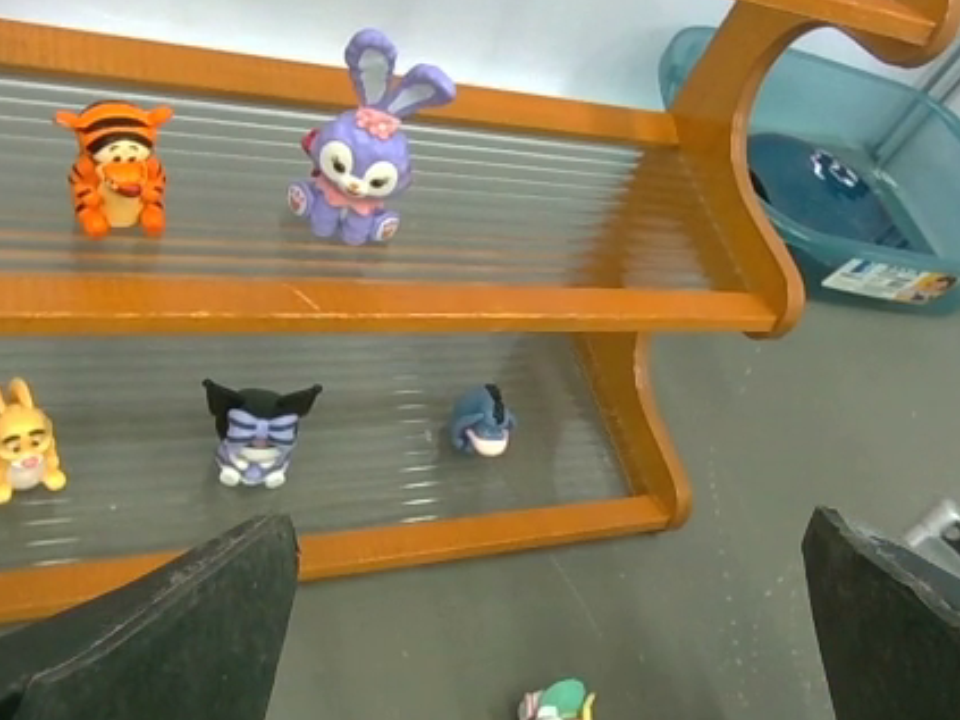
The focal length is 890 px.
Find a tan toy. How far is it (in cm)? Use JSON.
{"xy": [21, 457], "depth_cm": 36.1}
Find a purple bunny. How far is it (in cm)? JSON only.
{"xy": [359, 151], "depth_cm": 31.5}
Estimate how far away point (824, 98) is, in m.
0.839
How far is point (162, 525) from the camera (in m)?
0.407
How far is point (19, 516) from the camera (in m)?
0.383
